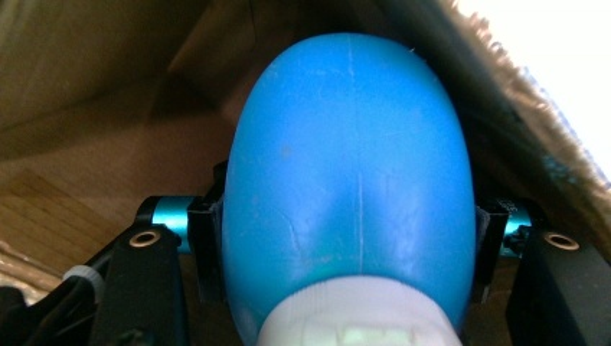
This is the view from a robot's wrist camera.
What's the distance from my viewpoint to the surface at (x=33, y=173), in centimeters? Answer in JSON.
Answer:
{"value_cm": 8.3}
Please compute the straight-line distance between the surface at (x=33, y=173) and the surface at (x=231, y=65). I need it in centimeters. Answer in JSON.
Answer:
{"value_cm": 14.0}
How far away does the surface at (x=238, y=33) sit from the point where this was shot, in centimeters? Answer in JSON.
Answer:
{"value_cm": 19.5}
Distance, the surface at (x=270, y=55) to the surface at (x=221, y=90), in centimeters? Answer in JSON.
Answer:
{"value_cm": 4.0}
